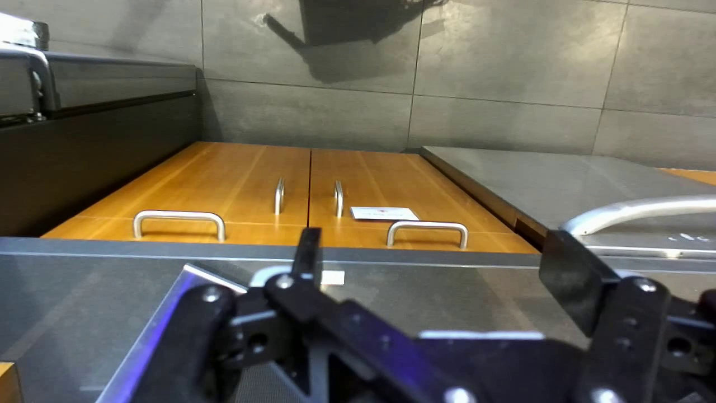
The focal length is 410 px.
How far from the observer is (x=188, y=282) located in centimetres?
33.8

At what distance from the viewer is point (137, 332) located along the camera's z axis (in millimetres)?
415

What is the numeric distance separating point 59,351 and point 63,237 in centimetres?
13.8

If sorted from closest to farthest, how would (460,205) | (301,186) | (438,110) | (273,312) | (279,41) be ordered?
1. (273,312)
2. (460,205)
3. (301,186)
4. (279,41)
5. (438,110)

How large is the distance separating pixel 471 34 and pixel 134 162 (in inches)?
36.48

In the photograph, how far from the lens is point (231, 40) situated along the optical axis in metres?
1.102

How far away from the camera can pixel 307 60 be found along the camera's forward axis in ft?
3.729

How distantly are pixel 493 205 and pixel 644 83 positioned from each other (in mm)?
940

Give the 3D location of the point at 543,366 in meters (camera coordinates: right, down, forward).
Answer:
(0.039, 0.035, 0.087)

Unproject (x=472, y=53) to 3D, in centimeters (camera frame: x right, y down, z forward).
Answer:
(32.4, -42.7, 117.4)

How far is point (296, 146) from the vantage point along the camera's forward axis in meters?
1.207

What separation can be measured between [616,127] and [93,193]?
139.4 centimetres

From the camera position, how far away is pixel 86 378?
422mm

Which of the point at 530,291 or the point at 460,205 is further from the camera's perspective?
the point at 460,205

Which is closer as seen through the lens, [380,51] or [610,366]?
[610,366]

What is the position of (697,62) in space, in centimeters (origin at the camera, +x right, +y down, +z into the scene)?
(103.1, -42.8, 125.3)

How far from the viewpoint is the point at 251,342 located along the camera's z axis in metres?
0.112

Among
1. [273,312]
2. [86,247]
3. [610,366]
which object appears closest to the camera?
[610,366]

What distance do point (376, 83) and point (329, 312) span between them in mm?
1139

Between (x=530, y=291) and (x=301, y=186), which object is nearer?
(x=530, y=291)

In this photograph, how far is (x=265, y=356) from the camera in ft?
0.374

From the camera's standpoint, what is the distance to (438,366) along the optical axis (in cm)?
7.6

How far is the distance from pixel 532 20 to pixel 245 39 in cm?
80.4
